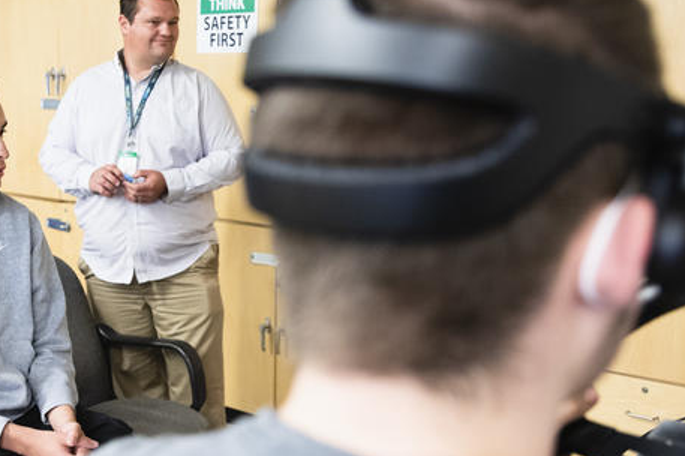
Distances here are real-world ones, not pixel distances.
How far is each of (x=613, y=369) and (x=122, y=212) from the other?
1.69 meters

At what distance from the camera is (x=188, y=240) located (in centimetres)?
336

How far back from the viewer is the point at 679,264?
0.53m

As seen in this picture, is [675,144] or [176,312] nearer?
[675,144]

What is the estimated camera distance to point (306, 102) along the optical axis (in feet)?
1.63

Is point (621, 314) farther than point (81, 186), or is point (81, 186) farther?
point (81, 186)

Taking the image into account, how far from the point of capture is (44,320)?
2240mm

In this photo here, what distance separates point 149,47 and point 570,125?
302 centimetres

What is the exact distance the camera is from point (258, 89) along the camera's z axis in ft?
1.73

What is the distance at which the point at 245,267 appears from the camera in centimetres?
387

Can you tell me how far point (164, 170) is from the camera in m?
3.31

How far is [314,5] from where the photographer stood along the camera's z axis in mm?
485

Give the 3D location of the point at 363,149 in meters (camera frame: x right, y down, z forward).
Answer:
(0.01, -0.04, 0.48)

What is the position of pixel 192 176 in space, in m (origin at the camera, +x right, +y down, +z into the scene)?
(-0.51, -0.17, 3.31)

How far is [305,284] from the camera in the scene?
52 cm

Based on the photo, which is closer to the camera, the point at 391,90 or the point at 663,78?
the point at 391,90

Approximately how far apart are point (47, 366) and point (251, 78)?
5.92 ft

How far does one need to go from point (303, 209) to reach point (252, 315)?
3.41m

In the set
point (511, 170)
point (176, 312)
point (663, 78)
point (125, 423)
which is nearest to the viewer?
point (511, 170)

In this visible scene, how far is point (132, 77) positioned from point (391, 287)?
3.10 meters

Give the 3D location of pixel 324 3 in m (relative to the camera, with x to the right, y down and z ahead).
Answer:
(-0.01, -0.11, 0.48)

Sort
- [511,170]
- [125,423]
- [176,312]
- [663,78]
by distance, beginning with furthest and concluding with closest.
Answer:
1. [176,312]
2. [125,423]
3. [663,78]
4. [511,170]

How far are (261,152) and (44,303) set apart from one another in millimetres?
1867
